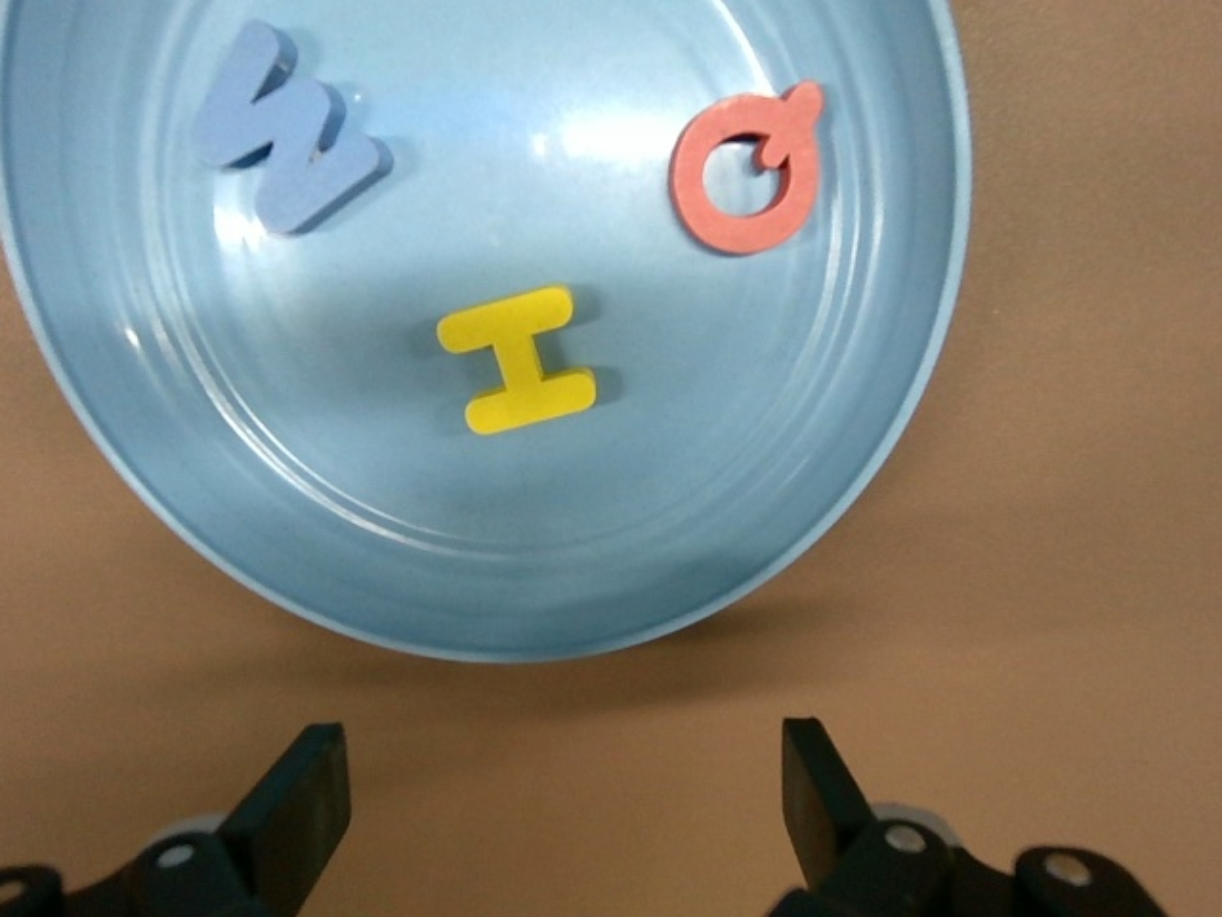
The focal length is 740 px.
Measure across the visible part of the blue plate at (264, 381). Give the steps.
Real size ≈ 19.2 cm
Edges: (37, 330), (946, 330)
Size in pixels = 946 − 37 = 909 px
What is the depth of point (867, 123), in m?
0.156
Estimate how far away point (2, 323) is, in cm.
18.1
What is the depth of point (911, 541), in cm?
19.7
